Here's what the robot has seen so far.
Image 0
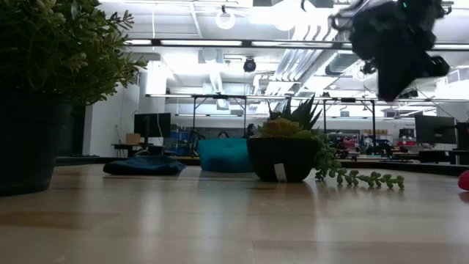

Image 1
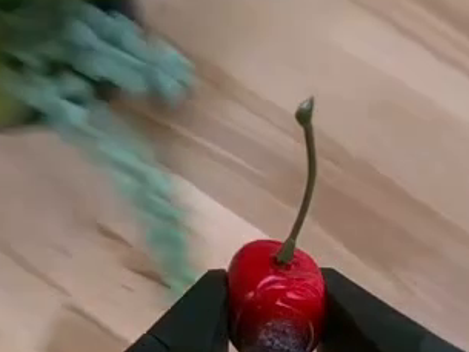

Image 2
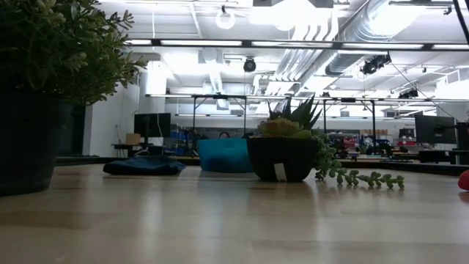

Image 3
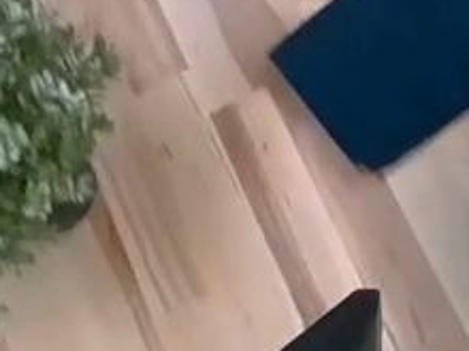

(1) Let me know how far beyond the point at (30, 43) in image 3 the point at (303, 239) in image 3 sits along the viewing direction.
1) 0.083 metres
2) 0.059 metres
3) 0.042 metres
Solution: 1)
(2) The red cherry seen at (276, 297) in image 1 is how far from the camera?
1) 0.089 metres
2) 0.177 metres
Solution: 1)
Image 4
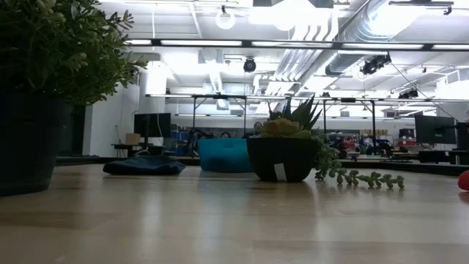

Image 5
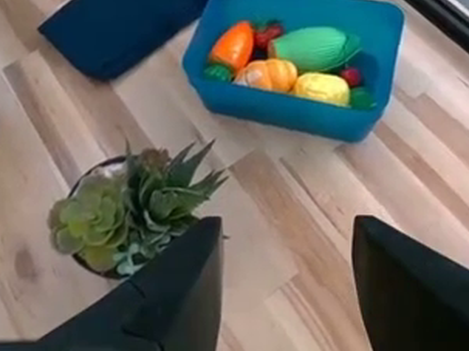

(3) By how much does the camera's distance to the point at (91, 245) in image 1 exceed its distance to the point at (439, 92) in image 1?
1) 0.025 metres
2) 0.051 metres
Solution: 2)
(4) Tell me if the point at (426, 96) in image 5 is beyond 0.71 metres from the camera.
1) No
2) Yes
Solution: 1)
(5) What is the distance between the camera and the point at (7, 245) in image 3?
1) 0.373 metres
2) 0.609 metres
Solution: 1)
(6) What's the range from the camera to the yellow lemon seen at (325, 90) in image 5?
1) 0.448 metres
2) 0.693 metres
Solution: 1)
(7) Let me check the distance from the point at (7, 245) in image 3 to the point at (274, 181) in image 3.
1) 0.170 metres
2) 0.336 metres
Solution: 1)
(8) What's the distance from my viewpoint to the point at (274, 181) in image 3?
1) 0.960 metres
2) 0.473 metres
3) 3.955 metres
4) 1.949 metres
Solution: 2)
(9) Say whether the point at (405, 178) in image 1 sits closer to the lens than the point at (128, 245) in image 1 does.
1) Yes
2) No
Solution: 1)
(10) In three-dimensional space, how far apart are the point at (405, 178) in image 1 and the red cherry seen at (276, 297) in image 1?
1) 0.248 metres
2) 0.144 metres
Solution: 2)
